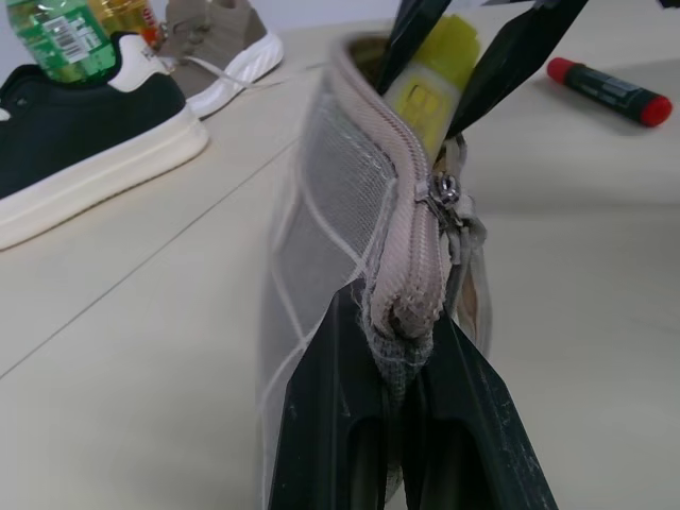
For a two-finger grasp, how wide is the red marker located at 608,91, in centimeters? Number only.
1.9
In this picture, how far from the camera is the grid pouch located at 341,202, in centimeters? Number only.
10.9
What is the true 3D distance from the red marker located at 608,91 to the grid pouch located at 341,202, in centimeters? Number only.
27.4
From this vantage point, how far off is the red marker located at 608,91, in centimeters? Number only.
28.5
